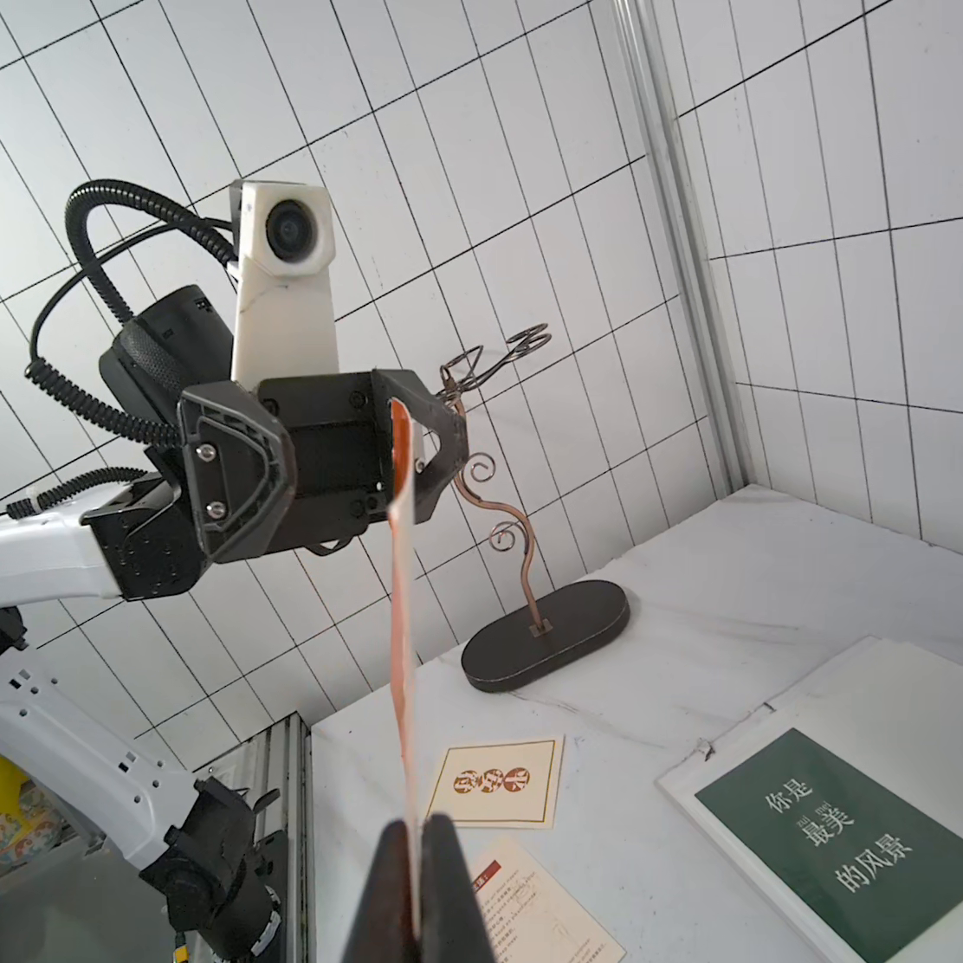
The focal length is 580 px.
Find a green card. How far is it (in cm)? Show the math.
Position in the image: (869, 860)
Opposite edges: (792, 889), (888, 790)
Apparent span = √((888 − 792)² + (889 − 790)²) = 138 px
Real span ≈ 9.8 cm
Depth = focal length × real span / apparent span = 580 × 9.8 / 138 = 41.2 cm
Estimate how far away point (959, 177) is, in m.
0.454
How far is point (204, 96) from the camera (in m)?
0.639
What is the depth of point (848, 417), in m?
0.641
